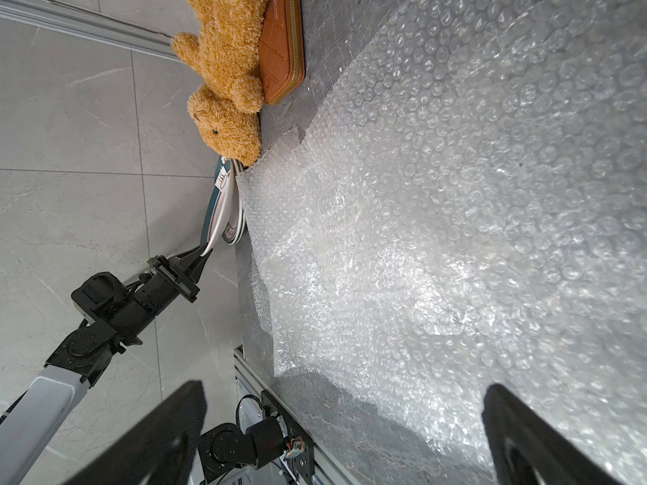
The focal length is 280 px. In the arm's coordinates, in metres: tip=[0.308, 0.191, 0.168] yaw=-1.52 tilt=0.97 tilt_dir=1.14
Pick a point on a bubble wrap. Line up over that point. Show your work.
Bubble wrap: at (507, 221)
Going straight down, the gripper lands at: (531, 308)
Offset right in the picture ≈ -0.016 m
Offset up in the picture ≈ 0.052 m
Picture right, in the arm's axes = (cos(yaw), sin(yaw)) = (cos(-1.52), sin(-1.52)) = (0.051, -0.999)
Picture up, in the arm's axes = (-sin(yaw), cos(yaw)) = (0.999, 0.051)
Move = offset right * picture right + offset up * picture up = -0.016 * (0.051, -0.999) + 0.052 * (0.999, 0.051) = (0.051, 0.019) m
Target = tip + move = (0.308, 0.191) + (0.051, 0.019) = (0.359, 0.210) m
Distance to move = sqrt(0.051^2 + 0.019^2) = 0.054 m
Already lined up (within 0.02 m)? 0.054 >= 0.02, so no
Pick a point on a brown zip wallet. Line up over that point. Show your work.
Brown zip wallet: at (282, 33)
Going straight down, the gripper lands at: (531, 308)
Offset right in the picture ≈ -0.300 m
Offset up in the picture ≈ 0.280 m
Picture right, in the arm's axes = (cos(yaw), sin(yaw)) = (cos(-1.52), sin(-1.52)) = (0.051, -0.999)
Picture up, in the arm's axes = (-sin(yaw), cos(yaw)) = (0.999, 0.051)
Move = offset right * picture right + offset up * picture up = -0.300 * (0.051, -0.999) + 0.280 * (0.999, 0.051) = (0.264, 0.314) m
Target = tip + move = (0.308, 0.191) + (0.264, 0.314) = (0.572, 0.505) m
Distance to move = sqrt(0.264^2 + 0.314^2) = 0.410 m
Already lined up (within 0.02 m)? 0.410 >= 0.02, so no
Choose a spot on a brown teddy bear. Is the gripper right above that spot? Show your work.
Brown teddy bear: at (228, 3)
Going straight down, the gripper lands at: (531, 308)
Offset right in the picture ≈ -0.320 m
Offset up in the picture ≈ 0.300 m
Picture right, in the arm's axes = (cos(yaw), sin(yaw)) = (cos(-1.52), sin(-1.52)) = (0.051, -0.999)
Picture up, in the arm's axes = (-sin(yaw), cos(yaw)) = (0.999, 0.051)
Move = offset right * picture right + offset up * picture up = -0.320 * (0.051, -0.999) + 0.300 * (0.999, 0.051) = (0.283, 0.335) m
Target = tip + move = (0.308, 0.191) + (0.283, 0.335) = (0.591, 0.526) m
Distance to move = sqrt(0.283^2 + 0.335^2) = 0.439 m
Lined up (within 0.02 m)? 0.439 >= 0.02, so no
